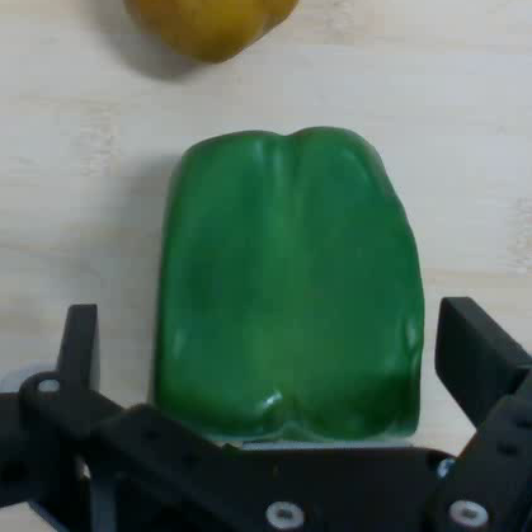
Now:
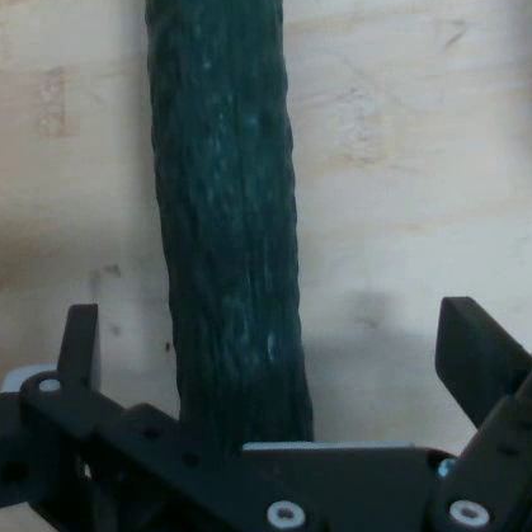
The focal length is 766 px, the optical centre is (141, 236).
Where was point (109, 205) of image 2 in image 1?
out of view
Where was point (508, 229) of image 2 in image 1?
[51, 20]
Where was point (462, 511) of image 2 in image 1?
on the gripper
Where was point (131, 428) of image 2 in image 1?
on the gripper
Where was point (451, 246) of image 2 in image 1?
out of view
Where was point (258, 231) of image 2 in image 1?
out of view
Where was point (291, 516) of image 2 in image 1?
on the gripper
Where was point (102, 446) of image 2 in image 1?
on the gripper
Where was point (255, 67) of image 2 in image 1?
out of view
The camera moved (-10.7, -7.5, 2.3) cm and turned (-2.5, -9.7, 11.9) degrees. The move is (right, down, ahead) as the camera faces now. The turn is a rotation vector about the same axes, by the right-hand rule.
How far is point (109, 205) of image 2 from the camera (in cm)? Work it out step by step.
In image 1: out of view, so can't triangulate
Estimated depth: about 24.2 cm
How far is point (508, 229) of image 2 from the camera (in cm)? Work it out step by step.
In image 1: (51, 20)
Lens distortion: small
Without the rotation = (51, 20) rotated by (2.5, 9.7, -11.9) degrees = (134, -4)
Shift in x = 134 - 508 = -374 px
Pixels from centre = 134 - 141 = -7 px
Depth = (focal length * move right - pixels from centre * move ahead) / shift = (766 * (-10.7) - (-7) * 2.3) / (-374) = (-8196.2 - (-16.1)) / (-374) = -8180.1 / (-374) = 21.9 cm
